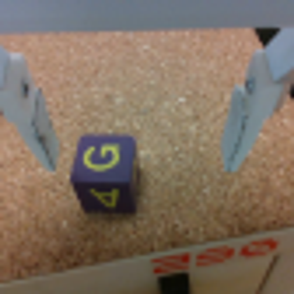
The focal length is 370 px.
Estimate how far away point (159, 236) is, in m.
0.218
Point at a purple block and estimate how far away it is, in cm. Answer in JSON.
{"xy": [103, 173], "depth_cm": 20.6}
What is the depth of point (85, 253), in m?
0.215
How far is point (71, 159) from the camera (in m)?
0.259
